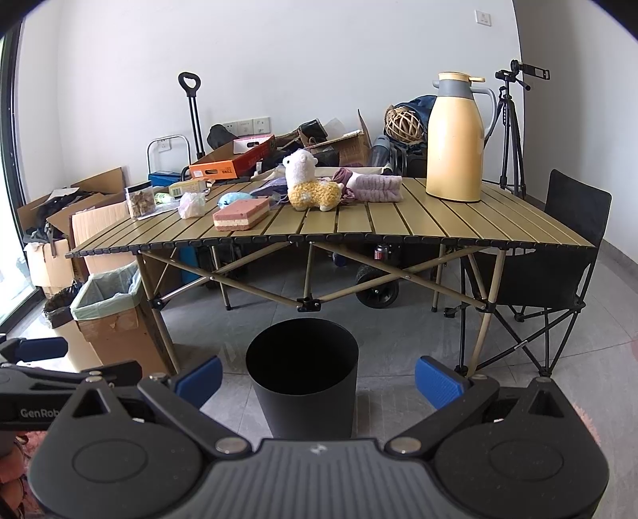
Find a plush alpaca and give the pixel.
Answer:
(309, 183)

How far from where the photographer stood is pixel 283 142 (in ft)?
4.210

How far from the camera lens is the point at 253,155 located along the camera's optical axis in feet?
3.492

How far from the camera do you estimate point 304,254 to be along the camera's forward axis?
160.8 centimetres

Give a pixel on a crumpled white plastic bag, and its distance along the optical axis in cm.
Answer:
[191, 205], 59.0 cm

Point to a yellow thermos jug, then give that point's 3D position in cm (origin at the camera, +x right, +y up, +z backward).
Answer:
[455,138], at (30.4, 33.4, -55.4)

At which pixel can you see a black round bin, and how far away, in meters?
(304, 379), 0.720 meters

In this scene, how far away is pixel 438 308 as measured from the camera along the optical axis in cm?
110.7

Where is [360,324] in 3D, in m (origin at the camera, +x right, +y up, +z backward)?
(0.144, -0.132, -1.060)

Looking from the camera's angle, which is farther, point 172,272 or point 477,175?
point 172,272

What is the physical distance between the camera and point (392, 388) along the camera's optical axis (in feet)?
2.613

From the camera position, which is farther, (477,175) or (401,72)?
(401,72)

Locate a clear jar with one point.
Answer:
[140,200]

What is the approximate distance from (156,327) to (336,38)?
1.493 metres

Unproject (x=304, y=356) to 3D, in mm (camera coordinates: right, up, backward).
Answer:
(-37, -161, -689)

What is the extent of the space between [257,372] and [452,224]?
1.547 feet

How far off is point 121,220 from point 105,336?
338mm

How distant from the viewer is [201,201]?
60.0 centimetres

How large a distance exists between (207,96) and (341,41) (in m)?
0.755

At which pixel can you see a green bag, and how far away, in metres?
(114,308), 0.642 metres

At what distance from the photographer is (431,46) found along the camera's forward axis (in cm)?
104.2

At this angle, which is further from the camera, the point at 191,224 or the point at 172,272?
the point at 172,272

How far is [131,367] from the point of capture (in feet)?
0.546
